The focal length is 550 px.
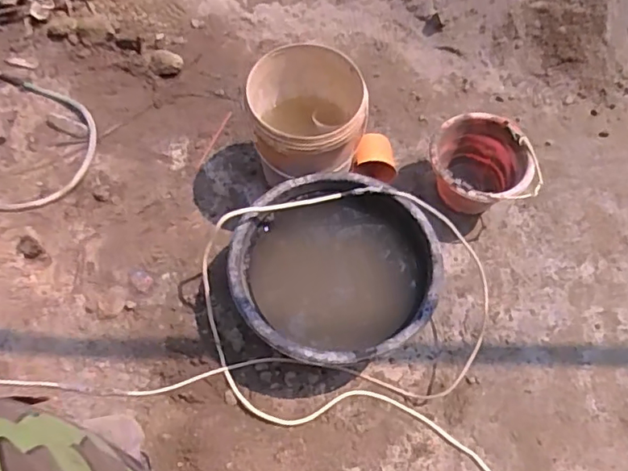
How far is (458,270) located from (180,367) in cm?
79.9

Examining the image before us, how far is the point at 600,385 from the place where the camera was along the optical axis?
1.388m

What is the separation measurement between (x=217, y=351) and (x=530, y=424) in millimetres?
824

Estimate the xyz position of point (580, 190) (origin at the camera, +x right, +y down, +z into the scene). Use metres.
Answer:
(0.823, -0.136, 1.670)

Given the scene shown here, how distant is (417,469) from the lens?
129.3cm

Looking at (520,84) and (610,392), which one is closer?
(610,392)

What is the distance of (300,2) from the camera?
2.020 m

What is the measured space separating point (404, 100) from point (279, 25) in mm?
524

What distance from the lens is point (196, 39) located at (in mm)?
1864

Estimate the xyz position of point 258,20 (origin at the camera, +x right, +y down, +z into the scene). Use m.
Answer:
(-0.189, -0.735, 1.943)

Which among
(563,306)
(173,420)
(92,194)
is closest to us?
(173,420)

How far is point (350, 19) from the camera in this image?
1.953 m

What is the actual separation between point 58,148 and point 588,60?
5.633 ft

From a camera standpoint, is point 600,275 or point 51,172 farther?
point 51,172

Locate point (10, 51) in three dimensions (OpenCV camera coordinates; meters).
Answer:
(-1.009, -0.609, 1.908)

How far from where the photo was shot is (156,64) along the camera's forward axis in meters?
1.819

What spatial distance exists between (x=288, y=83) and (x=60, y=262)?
31.82 inches

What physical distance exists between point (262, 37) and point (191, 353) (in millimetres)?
1123

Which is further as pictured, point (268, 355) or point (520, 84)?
point (520, 84)

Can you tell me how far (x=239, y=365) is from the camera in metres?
1.398

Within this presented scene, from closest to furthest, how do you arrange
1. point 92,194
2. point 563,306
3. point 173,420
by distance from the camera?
1. point 173,420
2. point 563,306
3. point 92,194

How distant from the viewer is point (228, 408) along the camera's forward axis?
134.8 cm

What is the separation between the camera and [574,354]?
143.3 cm
